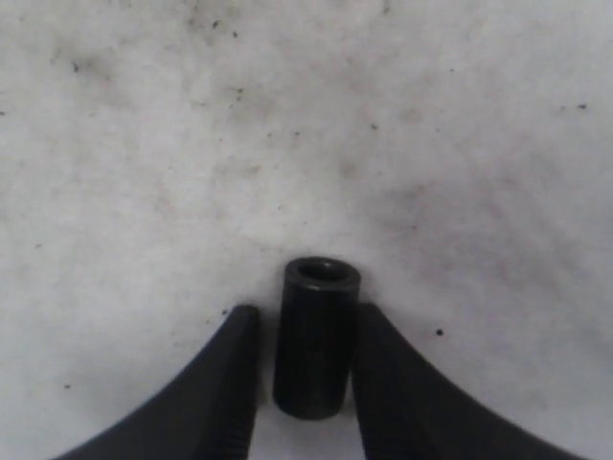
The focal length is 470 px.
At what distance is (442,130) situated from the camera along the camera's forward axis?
0.356 feet

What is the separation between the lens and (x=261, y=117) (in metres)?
0.108

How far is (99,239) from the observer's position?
0.379 ft

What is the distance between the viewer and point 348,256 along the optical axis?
0.116m

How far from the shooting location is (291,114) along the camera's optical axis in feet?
0.353

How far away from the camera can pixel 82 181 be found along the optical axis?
4.40 inches

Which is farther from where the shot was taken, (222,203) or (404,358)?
(222,203)

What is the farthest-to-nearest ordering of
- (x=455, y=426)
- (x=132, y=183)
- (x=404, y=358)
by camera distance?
(x=132, y=183), (x=404, y=358), (x=455, y=426)

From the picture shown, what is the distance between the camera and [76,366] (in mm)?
125

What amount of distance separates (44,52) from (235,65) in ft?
0.138

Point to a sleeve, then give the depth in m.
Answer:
(316, 345), 0.103 m

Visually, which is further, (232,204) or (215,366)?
(232,204)

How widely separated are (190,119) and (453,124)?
6.0cm

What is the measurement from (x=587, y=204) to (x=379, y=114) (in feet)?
0.178

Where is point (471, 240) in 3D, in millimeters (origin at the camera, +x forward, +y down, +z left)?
(115, 8, -40)

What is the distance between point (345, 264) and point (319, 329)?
0.018 m

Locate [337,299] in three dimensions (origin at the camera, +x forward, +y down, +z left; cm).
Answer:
(10.1, 1.9, -0.6)

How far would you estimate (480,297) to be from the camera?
0.119m
